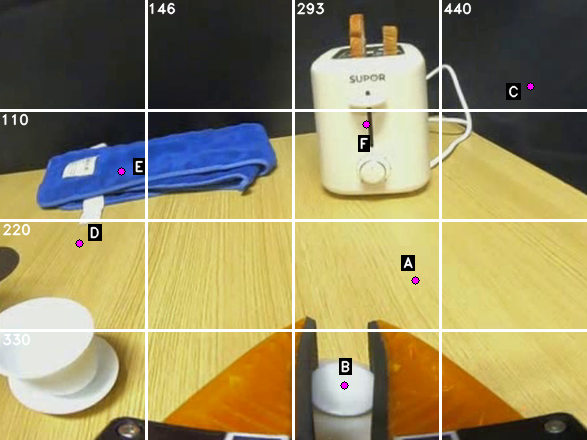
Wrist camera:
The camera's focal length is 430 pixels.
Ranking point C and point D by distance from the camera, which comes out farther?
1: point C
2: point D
1: point C
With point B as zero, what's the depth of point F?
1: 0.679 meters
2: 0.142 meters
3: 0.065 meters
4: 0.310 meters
4: 0.310 meters
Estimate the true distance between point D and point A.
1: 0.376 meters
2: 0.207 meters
1: 0.376 meters
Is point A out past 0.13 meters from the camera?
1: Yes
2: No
1: Yes
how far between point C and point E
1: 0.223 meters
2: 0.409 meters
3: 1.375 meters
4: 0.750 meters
4: 0.750 meters
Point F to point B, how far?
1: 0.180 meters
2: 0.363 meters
2: 0.363 meters
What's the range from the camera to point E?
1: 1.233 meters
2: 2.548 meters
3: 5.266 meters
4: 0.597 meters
4: 0.597 meters
